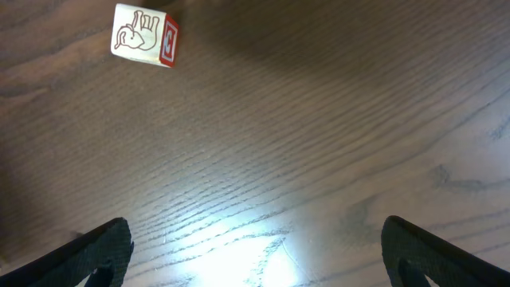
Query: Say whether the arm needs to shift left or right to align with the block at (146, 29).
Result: left
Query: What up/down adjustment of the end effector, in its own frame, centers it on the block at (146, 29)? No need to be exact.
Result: 7 cm up
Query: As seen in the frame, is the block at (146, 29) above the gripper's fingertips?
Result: yes
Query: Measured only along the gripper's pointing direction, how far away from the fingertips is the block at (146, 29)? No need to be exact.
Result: about 10 cm
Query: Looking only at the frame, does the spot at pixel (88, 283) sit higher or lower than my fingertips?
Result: lower
